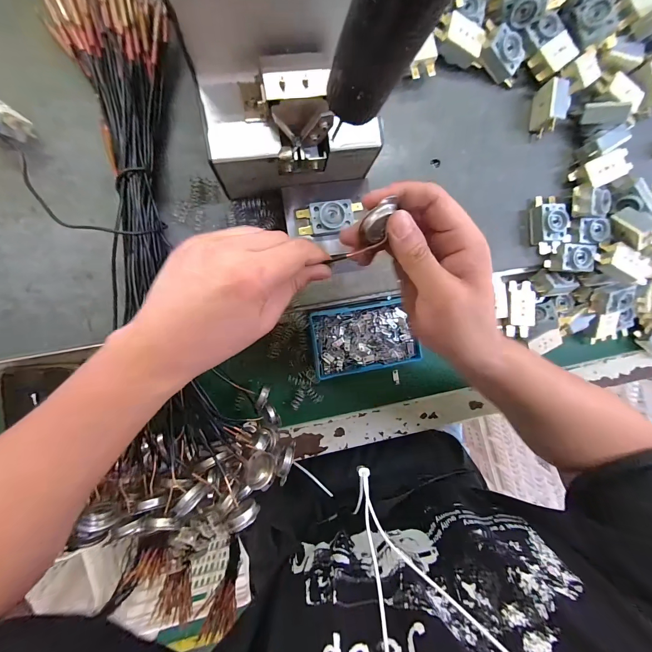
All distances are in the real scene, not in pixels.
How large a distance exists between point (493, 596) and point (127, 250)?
14.67 inches

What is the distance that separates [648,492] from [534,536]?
0.324 ft

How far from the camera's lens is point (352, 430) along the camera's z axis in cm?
36.2

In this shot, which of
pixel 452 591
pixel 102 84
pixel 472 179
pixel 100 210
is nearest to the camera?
pixel 452 591

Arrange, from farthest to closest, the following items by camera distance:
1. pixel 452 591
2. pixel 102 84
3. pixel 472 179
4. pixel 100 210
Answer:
pixel 472 179, pixel 100 210, pixel 102 84, pixel 452 591

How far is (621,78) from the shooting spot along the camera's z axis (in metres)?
0.314

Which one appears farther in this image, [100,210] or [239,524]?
[100,210]

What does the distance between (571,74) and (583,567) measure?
42.3 centimetres

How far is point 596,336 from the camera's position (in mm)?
380

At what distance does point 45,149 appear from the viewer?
0.276m

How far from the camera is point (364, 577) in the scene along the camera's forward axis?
0.761 feet

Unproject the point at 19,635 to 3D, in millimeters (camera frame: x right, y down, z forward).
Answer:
(-157, 158, 163)

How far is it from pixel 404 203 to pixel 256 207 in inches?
6.19

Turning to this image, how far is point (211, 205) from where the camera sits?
11.61 inches

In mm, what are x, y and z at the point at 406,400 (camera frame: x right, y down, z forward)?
(94, 86, 368)

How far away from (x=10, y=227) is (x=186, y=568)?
2.830 ft

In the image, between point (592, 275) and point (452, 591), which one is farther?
point (592, 275)

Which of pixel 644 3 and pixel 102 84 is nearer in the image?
pixel 102 84

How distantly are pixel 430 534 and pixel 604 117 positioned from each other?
422 millimetres

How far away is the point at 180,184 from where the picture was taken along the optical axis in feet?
0.960

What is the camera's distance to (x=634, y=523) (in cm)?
23.4

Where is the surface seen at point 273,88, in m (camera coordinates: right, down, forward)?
(-0.033, -0.149, 0.200)

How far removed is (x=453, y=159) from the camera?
1.056 ft
